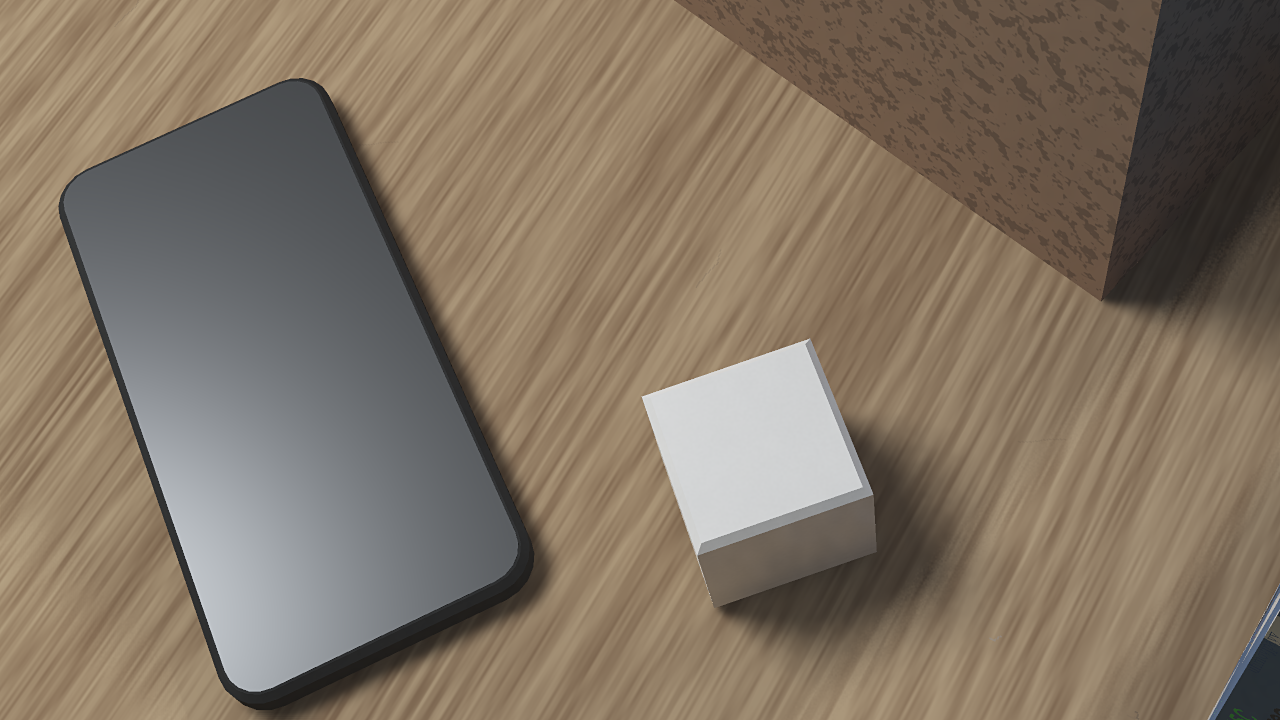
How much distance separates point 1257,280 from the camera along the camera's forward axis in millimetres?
372

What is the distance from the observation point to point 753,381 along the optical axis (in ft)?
1.114

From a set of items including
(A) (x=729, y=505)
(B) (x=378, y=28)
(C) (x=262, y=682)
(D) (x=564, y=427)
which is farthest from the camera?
(B) (x=378, y=28)

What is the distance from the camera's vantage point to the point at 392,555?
36.3 centimetres

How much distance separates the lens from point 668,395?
0.341 meters

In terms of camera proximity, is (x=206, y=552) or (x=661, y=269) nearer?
(x=206, y=552)

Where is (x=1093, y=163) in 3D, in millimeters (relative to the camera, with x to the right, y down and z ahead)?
(85, -37, 335)

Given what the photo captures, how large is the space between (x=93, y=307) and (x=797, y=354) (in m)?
0.164

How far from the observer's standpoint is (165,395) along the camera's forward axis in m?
0.386

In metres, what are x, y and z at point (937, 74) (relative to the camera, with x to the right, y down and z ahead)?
(0.059, -0.057, 0.355)

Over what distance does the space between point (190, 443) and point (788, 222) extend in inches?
5.43

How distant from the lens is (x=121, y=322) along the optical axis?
396mm

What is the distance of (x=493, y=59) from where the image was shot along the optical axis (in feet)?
1.389

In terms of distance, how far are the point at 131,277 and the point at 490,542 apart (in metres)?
0.108

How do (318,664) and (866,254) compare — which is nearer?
(318,664)

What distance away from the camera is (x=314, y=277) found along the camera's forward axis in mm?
394
